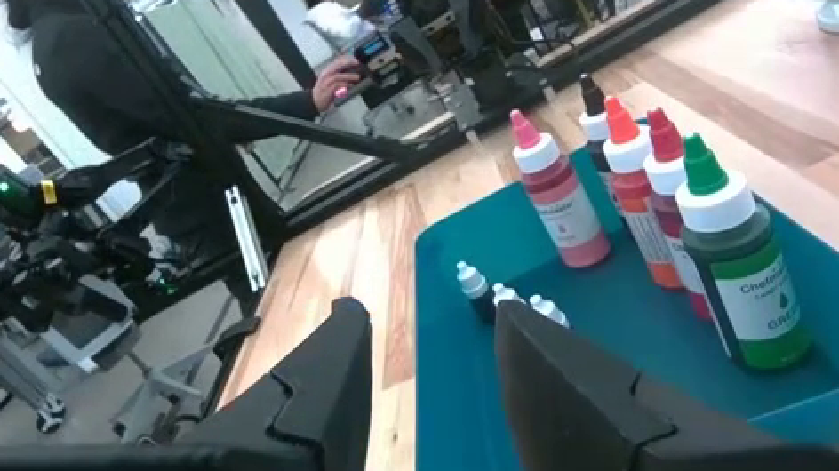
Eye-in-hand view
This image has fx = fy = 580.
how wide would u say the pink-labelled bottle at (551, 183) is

It's about 3.2 centimetres across.

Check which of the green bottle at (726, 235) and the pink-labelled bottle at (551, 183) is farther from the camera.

The farther one is the pink-labelled bottle.

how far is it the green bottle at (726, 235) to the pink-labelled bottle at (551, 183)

Around 14.8 centimetres, point to point.

